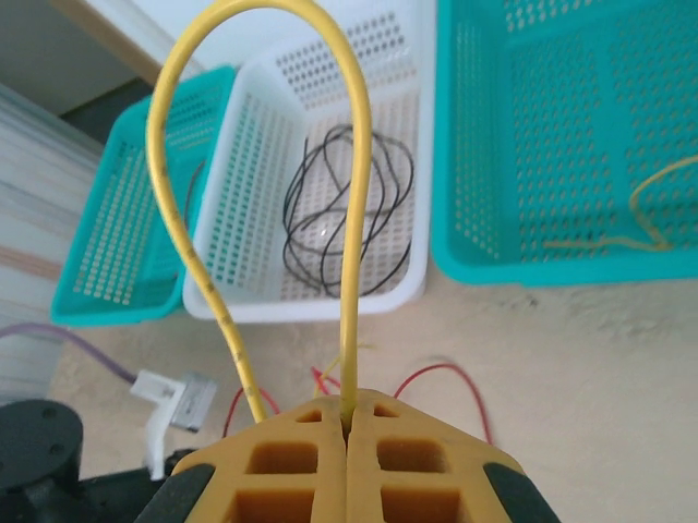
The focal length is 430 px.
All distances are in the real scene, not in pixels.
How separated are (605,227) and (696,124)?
0.362 ft

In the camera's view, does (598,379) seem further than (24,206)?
No

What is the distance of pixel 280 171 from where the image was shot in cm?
56.4

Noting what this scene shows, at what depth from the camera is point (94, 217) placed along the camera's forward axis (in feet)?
2.060

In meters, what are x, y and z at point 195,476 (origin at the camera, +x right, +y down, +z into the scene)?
(-0.021, 0.031, 0.061)

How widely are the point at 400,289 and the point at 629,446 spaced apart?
0.647 ft

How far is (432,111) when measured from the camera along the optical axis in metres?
0.368

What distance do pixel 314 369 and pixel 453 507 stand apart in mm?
408

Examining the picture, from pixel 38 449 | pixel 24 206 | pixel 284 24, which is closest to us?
pixel 38 449

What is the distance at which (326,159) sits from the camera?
1.788 ft

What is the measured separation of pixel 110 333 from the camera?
2.189 feet

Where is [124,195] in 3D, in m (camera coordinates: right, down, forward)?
(-0.346, -0.099, 0.667)

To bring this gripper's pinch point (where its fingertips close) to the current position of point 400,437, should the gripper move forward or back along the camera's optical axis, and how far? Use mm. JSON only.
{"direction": "back", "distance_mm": 21}

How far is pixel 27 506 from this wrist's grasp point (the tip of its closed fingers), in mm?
236

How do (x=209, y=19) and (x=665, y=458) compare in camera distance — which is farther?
(x=665, y=458)

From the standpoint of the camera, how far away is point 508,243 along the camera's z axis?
0.395m

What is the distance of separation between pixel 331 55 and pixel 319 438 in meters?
0.527

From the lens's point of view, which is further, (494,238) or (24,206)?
(24,206)

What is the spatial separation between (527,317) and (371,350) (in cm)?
15.1

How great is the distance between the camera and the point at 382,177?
1.627ft

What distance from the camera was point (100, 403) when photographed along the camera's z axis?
61.7cm

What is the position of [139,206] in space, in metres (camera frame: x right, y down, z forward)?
(-0.331, -0.084, 0.683)

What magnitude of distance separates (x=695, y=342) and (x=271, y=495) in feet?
1.183

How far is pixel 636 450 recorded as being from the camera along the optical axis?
0.990 feet

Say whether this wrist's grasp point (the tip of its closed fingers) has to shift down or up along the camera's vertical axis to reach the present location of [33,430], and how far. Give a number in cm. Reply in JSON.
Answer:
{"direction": "down", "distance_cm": 6.5}

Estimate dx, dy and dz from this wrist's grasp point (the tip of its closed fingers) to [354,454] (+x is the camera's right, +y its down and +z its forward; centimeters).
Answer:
(0.1, -0.3, -2.7)

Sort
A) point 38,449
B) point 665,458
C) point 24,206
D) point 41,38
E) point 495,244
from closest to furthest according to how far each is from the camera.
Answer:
point 38,449, point 665,458, point 495,244, point 24,206, point 41,38
